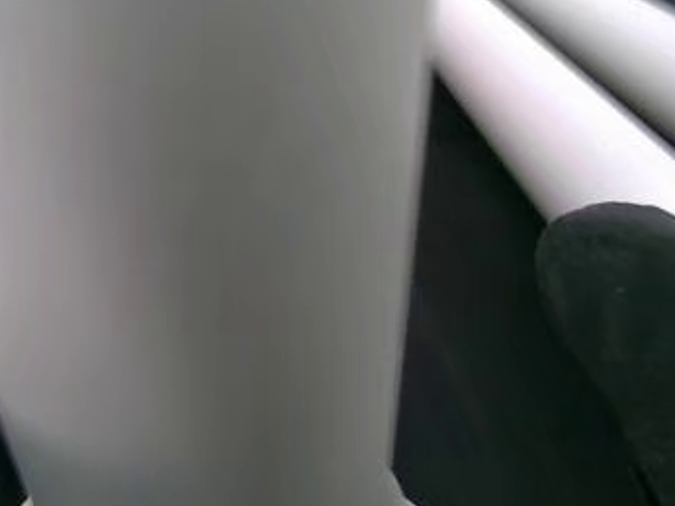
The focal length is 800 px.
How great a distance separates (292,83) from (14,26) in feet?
0.058

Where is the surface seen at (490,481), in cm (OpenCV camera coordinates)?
(2.6, 4.0, 14.9)

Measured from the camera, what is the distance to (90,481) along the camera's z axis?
0.217ft

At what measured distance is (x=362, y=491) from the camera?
0.242ft

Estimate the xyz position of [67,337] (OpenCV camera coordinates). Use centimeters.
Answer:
(-2.0, 0.6, 5.8)

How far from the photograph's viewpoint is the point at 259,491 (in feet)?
0.210

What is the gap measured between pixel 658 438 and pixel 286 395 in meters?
0.038

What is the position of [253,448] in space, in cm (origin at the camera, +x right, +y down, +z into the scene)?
(-0.7, 1.5, 6.2)

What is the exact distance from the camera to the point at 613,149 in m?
0.198

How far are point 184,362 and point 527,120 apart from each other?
0.585 feet

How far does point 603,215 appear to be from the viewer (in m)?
0.094

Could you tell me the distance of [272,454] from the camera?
0.206 ft

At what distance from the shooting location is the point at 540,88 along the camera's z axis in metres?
0.221

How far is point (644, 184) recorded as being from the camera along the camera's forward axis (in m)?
0.189

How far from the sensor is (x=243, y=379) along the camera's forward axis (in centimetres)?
5.9
